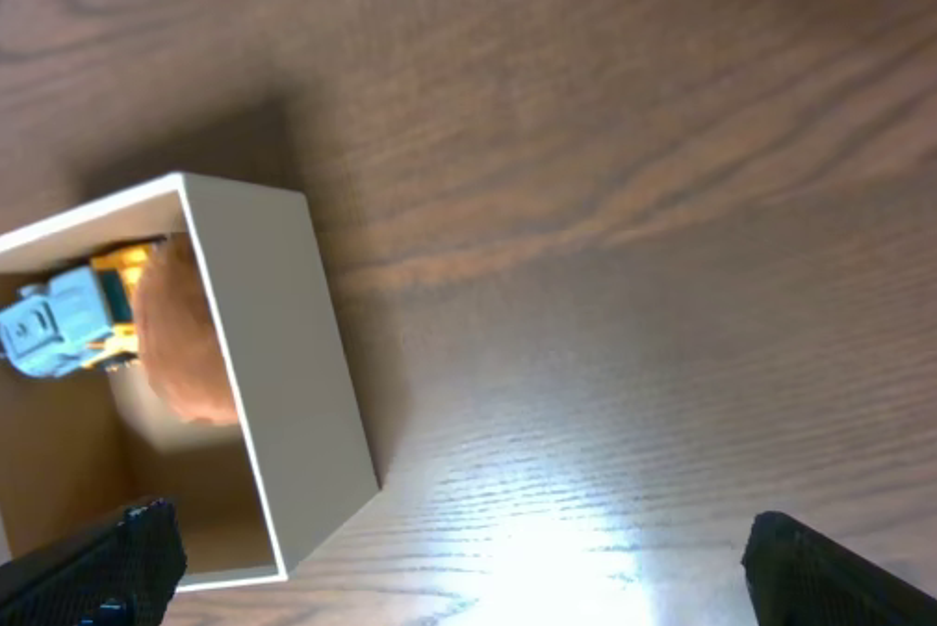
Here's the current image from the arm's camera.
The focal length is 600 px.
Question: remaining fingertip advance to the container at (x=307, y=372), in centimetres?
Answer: 21.6 centimetres

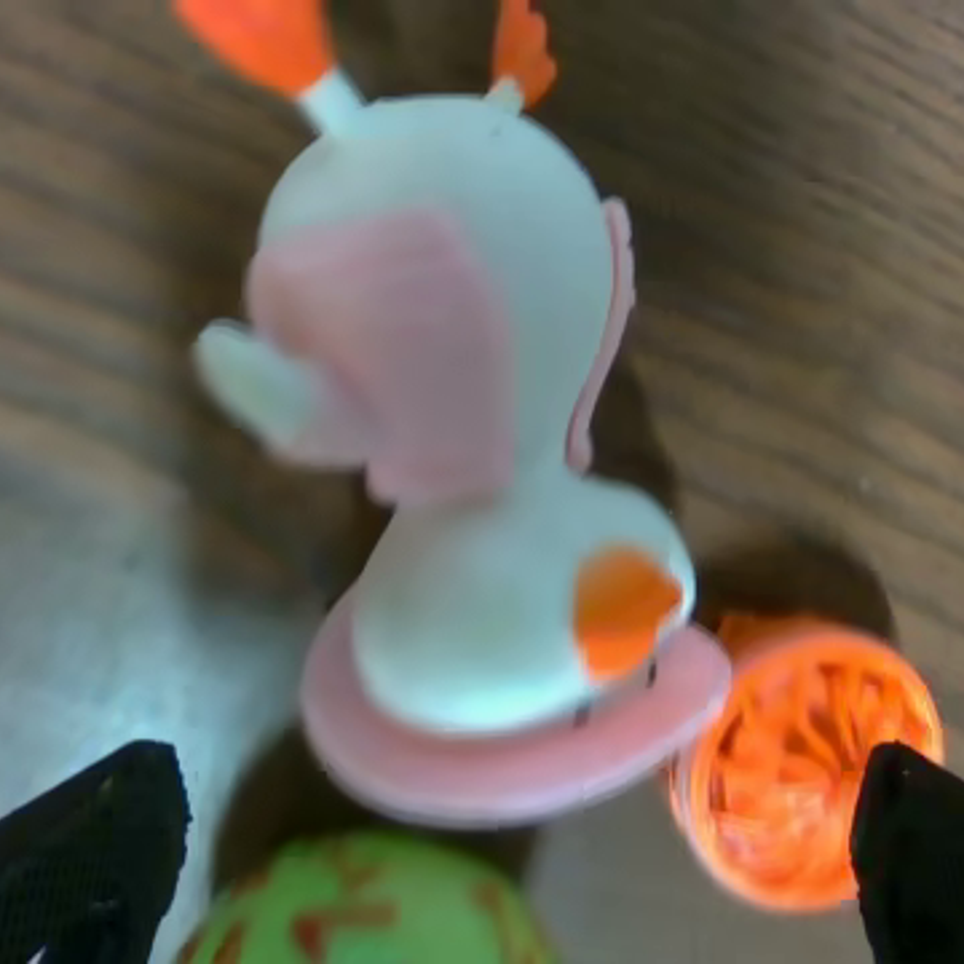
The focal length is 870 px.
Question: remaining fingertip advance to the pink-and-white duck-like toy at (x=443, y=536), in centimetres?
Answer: 3.4 centimetres

